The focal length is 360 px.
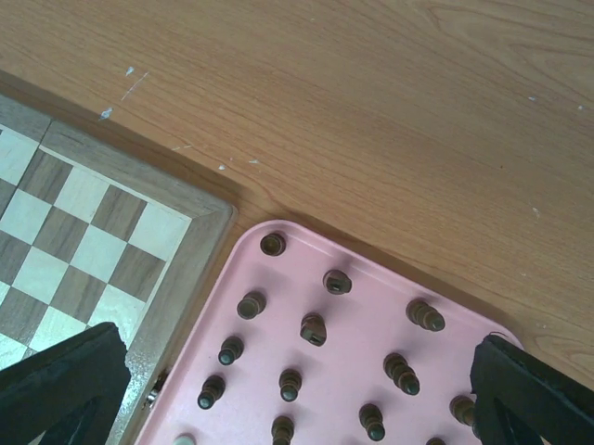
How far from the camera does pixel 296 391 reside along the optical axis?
23.3cm

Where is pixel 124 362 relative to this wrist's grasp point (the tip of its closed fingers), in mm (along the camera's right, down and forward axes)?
(-46, 2, -2)

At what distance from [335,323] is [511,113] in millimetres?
203

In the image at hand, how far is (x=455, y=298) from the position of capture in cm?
26.1

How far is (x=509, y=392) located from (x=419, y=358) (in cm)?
19.4

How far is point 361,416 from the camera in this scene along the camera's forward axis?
24.7cm

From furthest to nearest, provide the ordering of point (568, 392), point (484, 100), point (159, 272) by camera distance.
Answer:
point (484, 100)
point (159, 272)
point (568, 392)

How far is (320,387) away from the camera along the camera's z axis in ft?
0.842

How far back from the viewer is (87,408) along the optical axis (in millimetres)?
81

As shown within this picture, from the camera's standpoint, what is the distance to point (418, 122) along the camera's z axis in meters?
0.271

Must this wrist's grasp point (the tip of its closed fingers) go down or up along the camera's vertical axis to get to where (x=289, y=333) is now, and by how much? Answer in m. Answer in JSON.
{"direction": "down", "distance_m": 0.046}

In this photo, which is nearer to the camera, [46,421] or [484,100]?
[46,421]

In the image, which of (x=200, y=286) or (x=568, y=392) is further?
(x=200, y=286)

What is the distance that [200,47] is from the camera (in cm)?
28.0

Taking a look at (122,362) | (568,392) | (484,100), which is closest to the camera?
(568,392)

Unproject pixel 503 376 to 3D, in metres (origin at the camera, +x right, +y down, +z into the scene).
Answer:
(0.045, 0.034, 0.078)

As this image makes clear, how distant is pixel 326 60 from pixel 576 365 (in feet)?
0.940

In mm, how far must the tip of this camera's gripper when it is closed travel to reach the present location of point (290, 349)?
174

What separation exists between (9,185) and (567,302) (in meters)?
0.402

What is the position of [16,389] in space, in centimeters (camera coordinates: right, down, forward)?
(-4.6, 2.8, 5.9)

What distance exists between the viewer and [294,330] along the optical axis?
26.0cm

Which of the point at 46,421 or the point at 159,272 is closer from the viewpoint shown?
the point at 46,421

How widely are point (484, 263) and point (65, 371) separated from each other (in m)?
0.264

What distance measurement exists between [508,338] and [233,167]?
0.748 feet

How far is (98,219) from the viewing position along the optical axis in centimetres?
24.7

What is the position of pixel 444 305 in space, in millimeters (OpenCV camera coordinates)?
(103, 59, 253)

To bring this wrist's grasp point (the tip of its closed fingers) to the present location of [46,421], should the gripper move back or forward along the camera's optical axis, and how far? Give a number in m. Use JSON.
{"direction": "back", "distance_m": 0.029}
